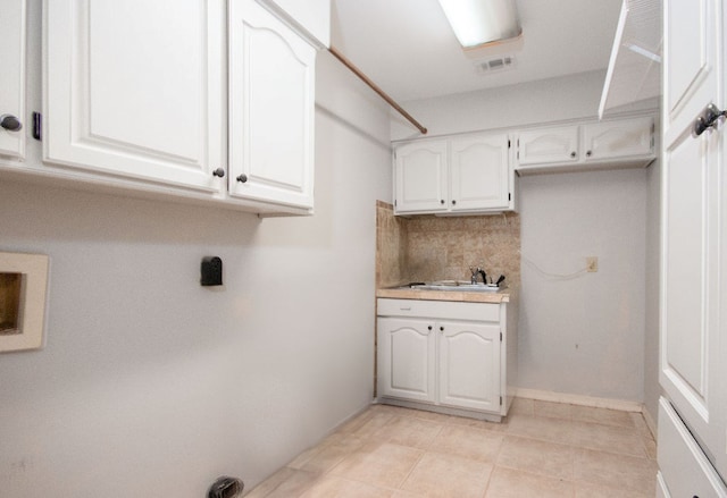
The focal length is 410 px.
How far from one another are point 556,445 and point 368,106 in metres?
2.62

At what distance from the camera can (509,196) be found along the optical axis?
3.11m

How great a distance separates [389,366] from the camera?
3152 mm

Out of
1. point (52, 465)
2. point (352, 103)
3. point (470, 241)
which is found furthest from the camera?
point (470, 241)

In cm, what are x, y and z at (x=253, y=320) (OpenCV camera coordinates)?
(-53, 34, 198)

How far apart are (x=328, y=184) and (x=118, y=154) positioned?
1.65 metres

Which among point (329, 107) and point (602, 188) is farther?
point (602, 188)

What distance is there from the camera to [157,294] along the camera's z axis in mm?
1492

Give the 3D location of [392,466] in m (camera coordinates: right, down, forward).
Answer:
(0.15, 1.17, 2.20)

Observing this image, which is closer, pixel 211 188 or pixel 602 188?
pixel 211 188

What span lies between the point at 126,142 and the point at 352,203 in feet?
6.31

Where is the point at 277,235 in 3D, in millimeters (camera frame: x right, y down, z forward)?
(-446, -71, 2141)

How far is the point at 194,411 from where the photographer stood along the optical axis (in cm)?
165

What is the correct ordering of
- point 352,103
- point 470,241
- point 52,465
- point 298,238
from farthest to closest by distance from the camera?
point 470,241 → point 352,103 → point 298,238 → point 52,465

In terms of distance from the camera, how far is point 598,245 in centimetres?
317

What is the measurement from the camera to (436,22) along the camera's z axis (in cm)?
231

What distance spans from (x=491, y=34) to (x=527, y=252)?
70.0 inches

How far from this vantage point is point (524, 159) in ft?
10.2

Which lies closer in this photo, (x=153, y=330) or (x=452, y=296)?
(x=153, y=330)

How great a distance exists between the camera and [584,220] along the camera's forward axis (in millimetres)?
3215

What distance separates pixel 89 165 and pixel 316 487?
1740 mm

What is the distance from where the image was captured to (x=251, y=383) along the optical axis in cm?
195

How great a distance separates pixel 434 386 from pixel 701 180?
8.01 feet
